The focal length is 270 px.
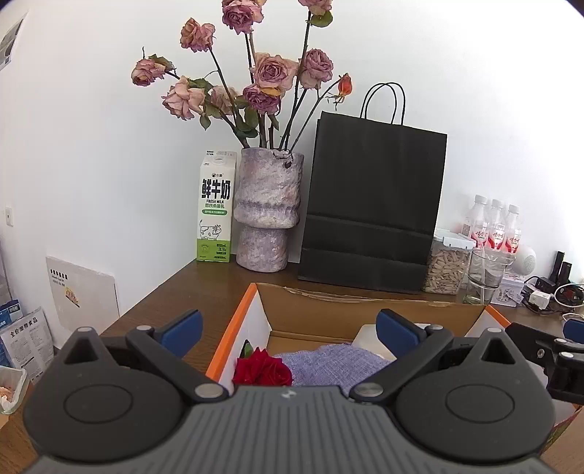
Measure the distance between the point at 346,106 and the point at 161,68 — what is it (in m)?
0.398

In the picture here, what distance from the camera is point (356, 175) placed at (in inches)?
19.18

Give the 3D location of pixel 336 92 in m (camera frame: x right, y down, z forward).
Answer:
(0.105, -0.345, 0.544)

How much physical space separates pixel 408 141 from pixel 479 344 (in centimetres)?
47.7

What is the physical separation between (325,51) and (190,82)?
33.9cm

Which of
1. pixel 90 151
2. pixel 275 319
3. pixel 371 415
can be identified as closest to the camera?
pixel 371 415

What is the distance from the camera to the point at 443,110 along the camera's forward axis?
51.8cm

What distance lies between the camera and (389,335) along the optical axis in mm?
118

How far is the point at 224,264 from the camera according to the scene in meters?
0.569

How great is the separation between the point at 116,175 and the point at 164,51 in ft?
1.242

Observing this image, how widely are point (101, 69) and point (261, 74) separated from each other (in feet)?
2.168

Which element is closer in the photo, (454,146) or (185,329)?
(185,329)

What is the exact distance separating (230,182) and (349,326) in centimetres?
36.4

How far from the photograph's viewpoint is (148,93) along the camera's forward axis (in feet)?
1.921

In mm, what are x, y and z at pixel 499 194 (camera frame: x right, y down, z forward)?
(543, -128, 546)

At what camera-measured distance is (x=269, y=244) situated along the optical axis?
21.23 inches

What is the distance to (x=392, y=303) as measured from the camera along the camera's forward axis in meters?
0.316

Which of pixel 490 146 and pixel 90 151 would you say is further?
pixel 90 151

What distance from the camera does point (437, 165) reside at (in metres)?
0.447

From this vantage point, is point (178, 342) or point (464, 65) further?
point (464, 65)

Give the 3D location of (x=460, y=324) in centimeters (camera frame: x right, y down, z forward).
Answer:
(24.0, 11.3, 31.8)

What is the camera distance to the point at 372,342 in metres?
0.268

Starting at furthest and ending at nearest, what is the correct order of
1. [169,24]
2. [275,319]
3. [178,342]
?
[169,24] > [275,319] > [178,342]
